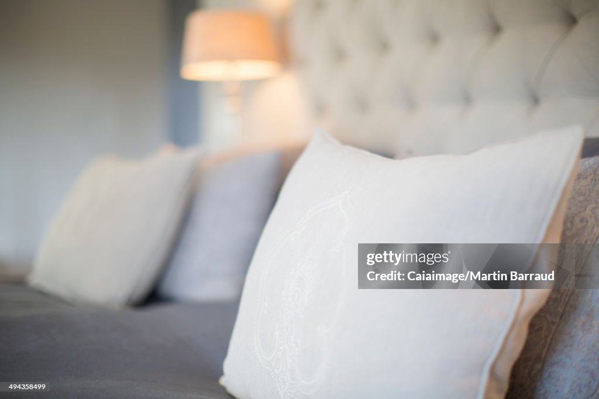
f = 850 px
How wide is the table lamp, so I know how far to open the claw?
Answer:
0.3 meters.
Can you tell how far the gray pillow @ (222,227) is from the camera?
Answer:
2.2 meters.
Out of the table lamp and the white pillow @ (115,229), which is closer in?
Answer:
The white pillow.
